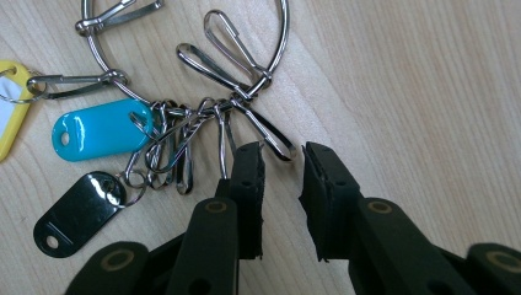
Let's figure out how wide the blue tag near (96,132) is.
Somewhere near 2.1 cm.
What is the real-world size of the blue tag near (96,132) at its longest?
Approximately 4.5 cm.
